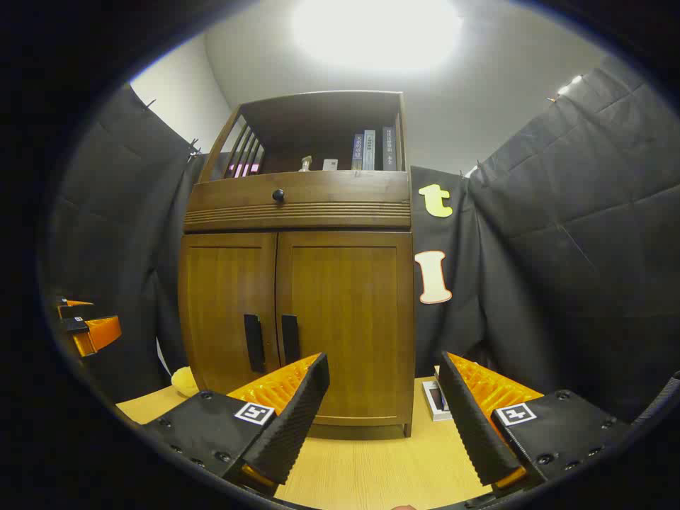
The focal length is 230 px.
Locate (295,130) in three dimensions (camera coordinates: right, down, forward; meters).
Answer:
(-0.206, -0.562, 0.787)

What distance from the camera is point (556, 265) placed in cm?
54.1

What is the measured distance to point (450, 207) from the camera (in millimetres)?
1283

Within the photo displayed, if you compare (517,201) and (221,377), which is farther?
(517,201)

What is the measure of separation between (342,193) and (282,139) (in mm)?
617

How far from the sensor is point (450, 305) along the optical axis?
3.587 feet

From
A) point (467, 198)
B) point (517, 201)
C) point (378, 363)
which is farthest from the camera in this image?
point (467, 198)

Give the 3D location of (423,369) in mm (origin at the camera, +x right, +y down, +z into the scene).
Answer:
(426, 711, 1033)

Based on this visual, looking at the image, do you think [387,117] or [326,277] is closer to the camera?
[326,277]

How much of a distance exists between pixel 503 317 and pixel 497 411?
1.071m

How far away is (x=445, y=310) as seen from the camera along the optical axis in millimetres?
1092

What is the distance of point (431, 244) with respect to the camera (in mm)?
1210

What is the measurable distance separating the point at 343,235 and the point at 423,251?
880 mm

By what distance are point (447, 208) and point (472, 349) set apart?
3.189ft

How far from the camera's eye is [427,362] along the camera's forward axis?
103.9cm

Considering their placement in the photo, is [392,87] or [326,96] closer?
[326,96]

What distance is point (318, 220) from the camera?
1.507 ft

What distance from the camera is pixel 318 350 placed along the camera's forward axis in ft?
1.387

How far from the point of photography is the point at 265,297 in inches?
17.56

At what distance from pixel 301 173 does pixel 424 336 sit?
3.478 feet

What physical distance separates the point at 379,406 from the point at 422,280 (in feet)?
2.853

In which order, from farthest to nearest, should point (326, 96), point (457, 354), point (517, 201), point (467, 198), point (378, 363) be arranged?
point (467, 198)
point (457, 354)
point (517, 201)
point (326, 96)
point (378, 363)

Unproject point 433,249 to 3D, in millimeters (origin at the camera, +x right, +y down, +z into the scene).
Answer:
(522, -36, 1197)
